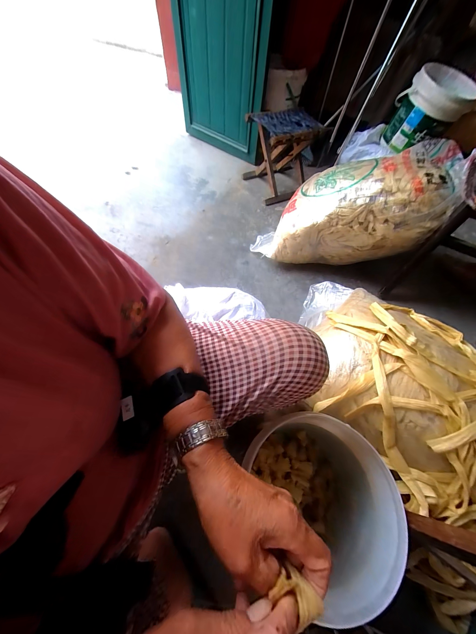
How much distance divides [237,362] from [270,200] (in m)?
1.106

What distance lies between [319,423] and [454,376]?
0.321 m

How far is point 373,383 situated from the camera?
51.0 centimetres

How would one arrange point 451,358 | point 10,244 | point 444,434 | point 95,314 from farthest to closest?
point 451,358, point 444,434, point 95,314, point 10,244

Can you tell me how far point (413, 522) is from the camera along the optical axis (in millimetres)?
364

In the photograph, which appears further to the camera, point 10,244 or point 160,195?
point 160,195

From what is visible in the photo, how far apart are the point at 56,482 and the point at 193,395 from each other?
0.117m

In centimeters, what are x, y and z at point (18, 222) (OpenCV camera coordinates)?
(-13.1, -5.6, 13.6)

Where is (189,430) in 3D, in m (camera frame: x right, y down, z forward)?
(-0.045, 0.106, 0.214)

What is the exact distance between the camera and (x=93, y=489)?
8.46 inches

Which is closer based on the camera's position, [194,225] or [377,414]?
[377,414]

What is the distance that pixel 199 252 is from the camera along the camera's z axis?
971mm

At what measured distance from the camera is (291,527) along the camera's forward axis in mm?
177

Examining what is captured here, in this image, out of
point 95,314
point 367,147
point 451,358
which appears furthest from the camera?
point 367,147

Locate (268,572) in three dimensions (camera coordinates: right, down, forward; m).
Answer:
(0.023, 0.192, 0.171)

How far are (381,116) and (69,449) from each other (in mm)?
2260

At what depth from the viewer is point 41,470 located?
0.520 feet

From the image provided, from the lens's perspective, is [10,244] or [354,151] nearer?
[10,244]

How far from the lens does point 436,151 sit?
0.747 meters

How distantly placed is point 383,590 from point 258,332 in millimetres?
408

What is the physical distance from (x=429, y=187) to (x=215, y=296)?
0.709 m

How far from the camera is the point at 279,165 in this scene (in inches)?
52.91

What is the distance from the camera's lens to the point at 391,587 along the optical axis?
324 millimetres
